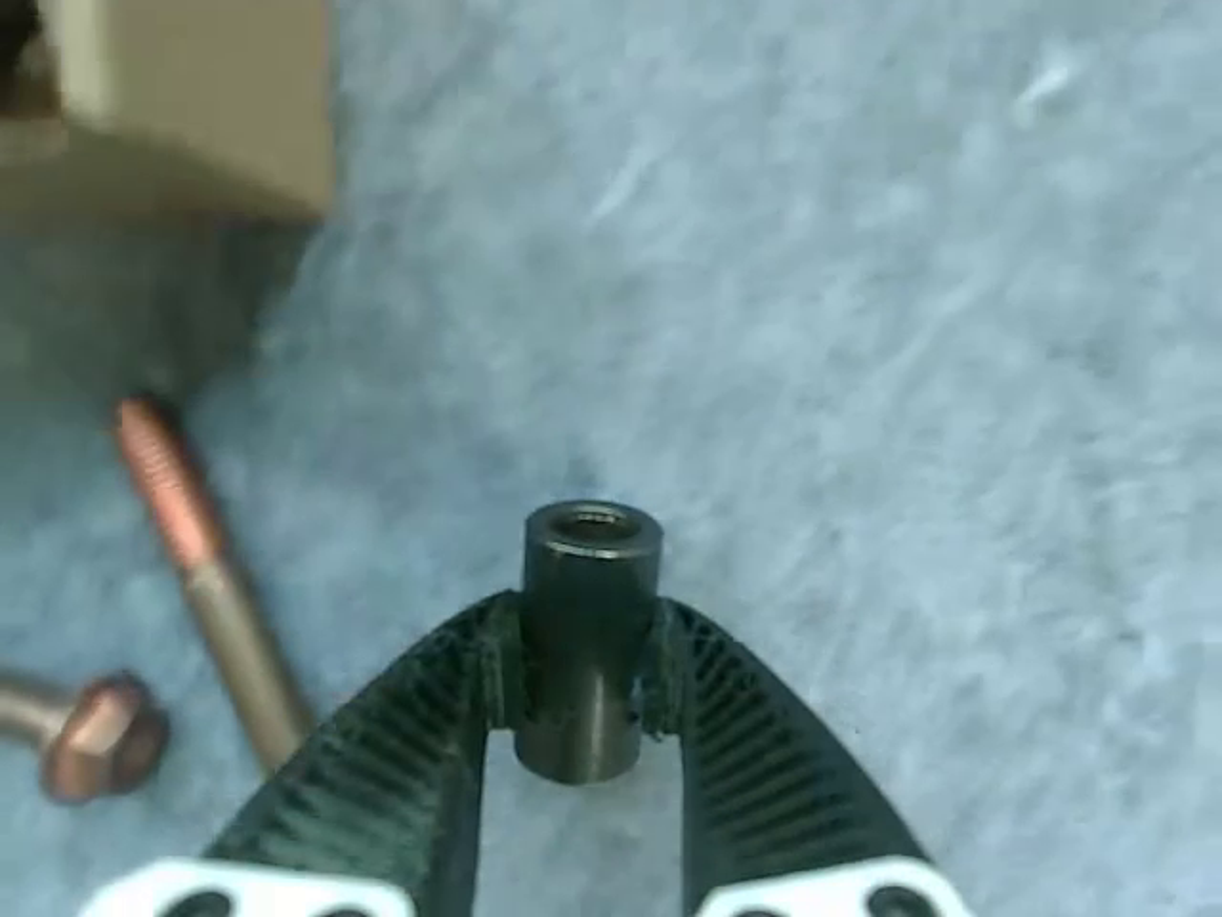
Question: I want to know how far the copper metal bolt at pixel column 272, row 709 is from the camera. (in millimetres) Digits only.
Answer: 133

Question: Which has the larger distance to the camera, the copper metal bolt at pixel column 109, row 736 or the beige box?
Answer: copper metal bolt

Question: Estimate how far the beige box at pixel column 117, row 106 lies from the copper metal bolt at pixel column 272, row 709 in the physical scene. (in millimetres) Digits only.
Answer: 88

